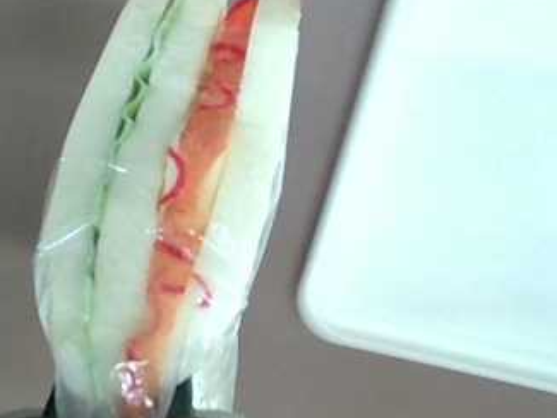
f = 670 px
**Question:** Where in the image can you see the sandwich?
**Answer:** (168, 209)

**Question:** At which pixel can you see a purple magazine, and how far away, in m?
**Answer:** I don't see the purple magazine anywhere in the frame.

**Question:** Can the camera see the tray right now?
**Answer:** Yep

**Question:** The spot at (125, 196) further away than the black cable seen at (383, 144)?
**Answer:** No black cable in view, so I can't say.

